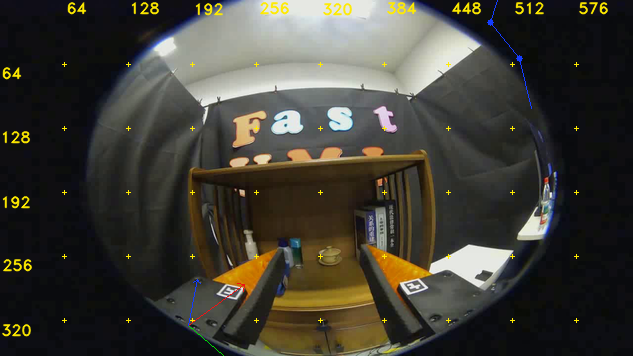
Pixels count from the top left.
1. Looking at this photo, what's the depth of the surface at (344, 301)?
about 0.309 m
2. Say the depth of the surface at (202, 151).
about 1.033 m
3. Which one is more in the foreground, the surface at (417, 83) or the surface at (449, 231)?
the surface at (449, 231)
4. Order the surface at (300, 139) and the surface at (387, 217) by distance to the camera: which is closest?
the surface at (387, 217)
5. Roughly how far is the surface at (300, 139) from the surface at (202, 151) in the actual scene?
about 0.823 m
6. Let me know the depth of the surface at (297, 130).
about 1.112 m
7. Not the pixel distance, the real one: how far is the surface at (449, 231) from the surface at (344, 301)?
about 1.147 m
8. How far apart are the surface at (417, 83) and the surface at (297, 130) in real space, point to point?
about 1.484 m
